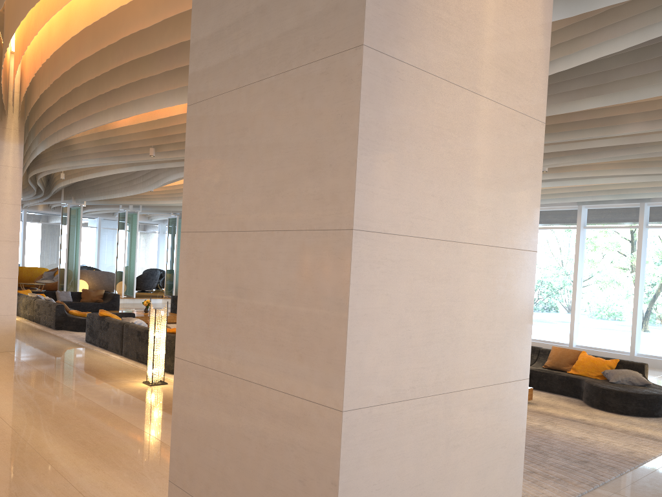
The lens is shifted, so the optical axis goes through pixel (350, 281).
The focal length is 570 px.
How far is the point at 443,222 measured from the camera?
7.51 ft

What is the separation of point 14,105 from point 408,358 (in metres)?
10.0

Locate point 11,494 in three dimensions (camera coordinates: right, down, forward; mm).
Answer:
(-2417, 1516, 4082)

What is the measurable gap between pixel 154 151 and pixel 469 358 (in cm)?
890

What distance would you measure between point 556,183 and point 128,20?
8.06 metres

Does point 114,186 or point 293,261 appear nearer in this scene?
point 293,261

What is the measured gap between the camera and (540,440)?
6.16 metres

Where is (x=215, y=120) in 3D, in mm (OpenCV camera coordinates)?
(-623, -743, 2640)

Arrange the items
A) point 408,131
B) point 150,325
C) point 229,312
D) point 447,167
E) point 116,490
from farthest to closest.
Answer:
point 150,325 → point 116,490 → point 229,312 → point 447,167 → point 408,131

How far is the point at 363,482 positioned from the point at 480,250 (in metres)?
1.08

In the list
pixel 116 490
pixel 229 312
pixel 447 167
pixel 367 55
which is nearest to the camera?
pixel 367 55

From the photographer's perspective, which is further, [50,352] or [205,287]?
[50,352]

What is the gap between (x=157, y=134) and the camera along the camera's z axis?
9.57m

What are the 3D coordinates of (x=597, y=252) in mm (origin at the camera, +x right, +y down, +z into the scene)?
(5690, -683, 13252)

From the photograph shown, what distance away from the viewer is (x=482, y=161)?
8.04ft

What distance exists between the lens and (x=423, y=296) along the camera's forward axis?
2.23m

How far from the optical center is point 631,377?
8.12m

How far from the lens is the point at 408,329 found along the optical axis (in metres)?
2.18

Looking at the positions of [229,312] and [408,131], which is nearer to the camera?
[408,131]

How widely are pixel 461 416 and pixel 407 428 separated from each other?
35 centimetres

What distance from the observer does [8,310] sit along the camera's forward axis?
31.9ft

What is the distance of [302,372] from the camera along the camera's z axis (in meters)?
2.13

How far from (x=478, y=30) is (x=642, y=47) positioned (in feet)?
11.9
